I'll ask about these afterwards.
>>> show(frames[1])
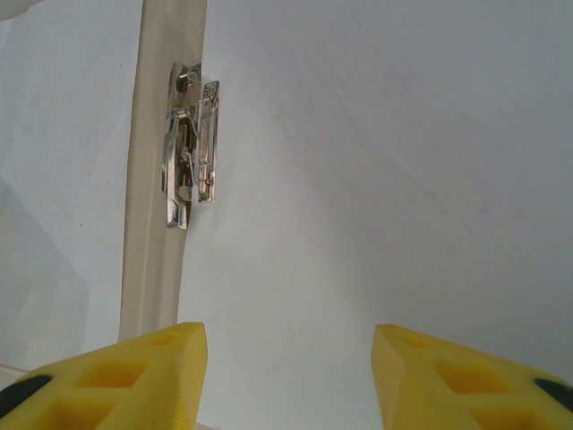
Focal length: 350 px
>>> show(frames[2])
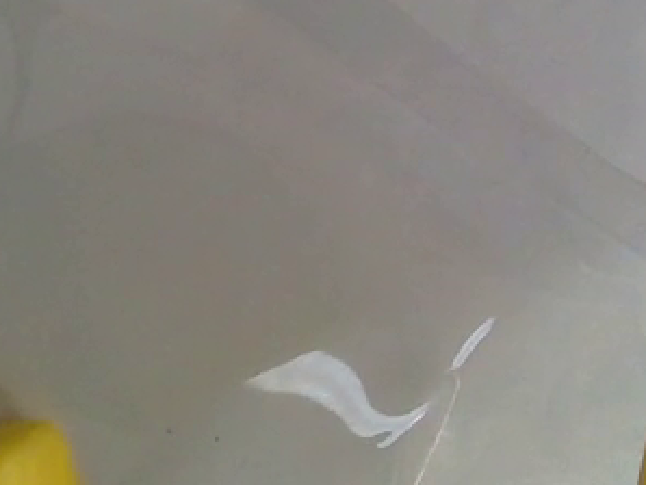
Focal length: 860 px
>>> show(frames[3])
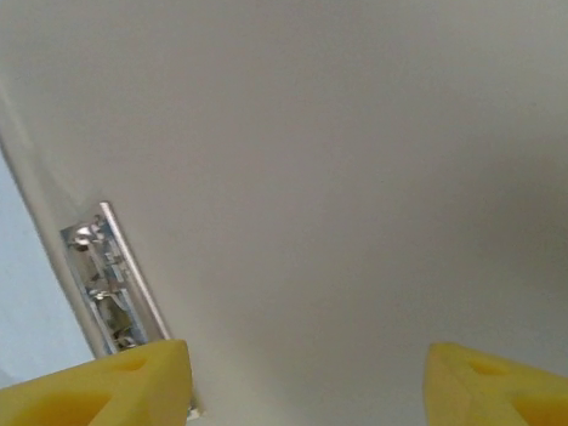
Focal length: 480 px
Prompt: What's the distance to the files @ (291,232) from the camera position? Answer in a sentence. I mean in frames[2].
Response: The files @ (291,232) sit about 10.5 centimetres away.

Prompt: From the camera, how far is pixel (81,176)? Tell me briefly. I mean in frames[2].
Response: About 8.9 centimetres from the camera.

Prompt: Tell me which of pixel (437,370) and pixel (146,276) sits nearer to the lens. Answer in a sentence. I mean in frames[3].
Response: That would be pixel (437,370).

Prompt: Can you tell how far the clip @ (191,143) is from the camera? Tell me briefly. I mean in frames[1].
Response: Approximately 20.7 centimetres.

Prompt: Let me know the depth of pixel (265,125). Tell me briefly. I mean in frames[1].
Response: Close to 18.9 centimetres.

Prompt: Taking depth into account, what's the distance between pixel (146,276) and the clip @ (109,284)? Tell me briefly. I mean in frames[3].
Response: Best guess: 2.4 centimetres.

